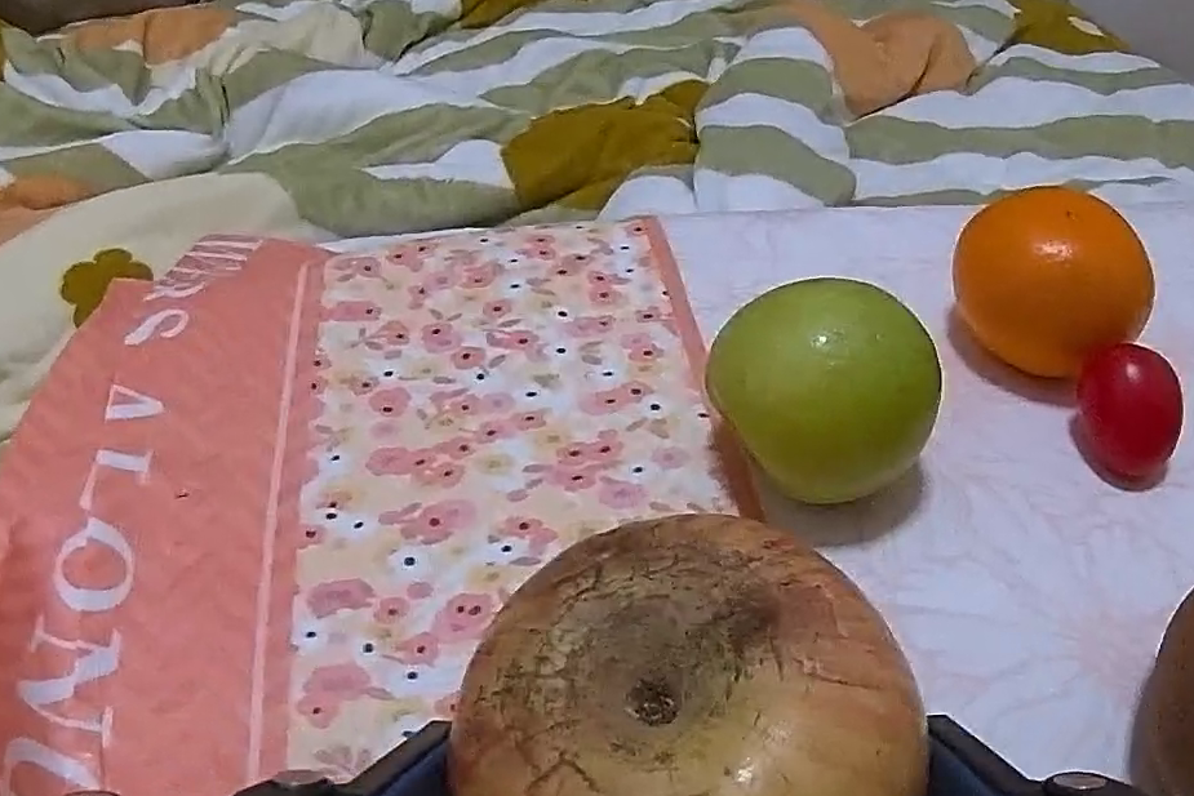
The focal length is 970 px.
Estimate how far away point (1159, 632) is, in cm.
20.5
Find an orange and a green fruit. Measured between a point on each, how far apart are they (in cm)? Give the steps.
Orange: at (1052, 270), depth ≈ 23.7 cm
Green fruit: at (822, 374), depth ≈ 19.6 cm
Gap across the image ≈ 7.7 cm
Depth gap = 23.7 - 19.6 = 4.1 cm
Straight-line distance = sqrt(gap across the image^2 + depth gap^2) = sqrt(7.7^2 + 4.1^2) = 8.7 cm
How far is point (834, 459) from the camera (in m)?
0.202
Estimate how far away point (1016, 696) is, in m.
0.193
